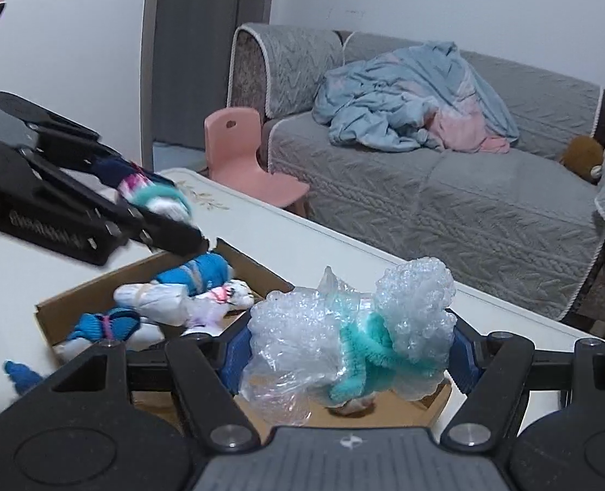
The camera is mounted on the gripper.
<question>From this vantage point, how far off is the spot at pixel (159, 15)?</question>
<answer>2.02 m.</answer>
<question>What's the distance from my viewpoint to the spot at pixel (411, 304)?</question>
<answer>0.12 m.</answer>
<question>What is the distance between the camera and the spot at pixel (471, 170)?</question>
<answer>1.16 m.</answer>
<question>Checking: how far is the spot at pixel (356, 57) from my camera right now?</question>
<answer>1.69 m.</answer>
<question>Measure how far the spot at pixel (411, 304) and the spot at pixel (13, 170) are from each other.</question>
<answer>0.16 m.</answer>
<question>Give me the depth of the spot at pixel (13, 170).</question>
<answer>0.13 m.</answer>
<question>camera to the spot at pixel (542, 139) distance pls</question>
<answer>1.36 m.</answer>
